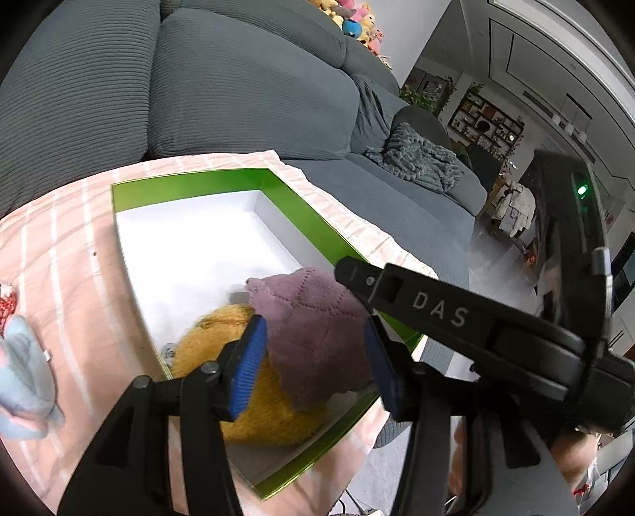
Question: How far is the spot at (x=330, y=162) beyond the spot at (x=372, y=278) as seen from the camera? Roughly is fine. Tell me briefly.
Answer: About 23 inches.

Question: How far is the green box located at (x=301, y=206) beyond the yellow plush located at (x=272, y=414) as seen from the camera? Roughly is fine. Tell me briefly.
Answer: About 6 inches.

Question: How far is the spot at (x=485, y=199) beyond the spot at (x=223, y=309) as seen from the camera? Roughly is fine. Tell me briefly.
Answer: About 35 inches.

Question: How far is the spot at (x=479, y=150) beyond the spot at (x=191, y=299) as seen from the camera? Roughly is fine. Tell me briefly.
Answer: About 78 inches.

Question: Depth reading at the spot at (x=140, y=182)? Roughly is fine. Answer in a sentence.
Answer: The spot at (x=140, y=182) sits about 7 inches away.

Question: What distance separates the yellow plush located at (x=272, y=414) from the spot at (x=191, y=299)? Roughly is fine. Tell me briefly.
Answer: About 5 inches, straight-line.

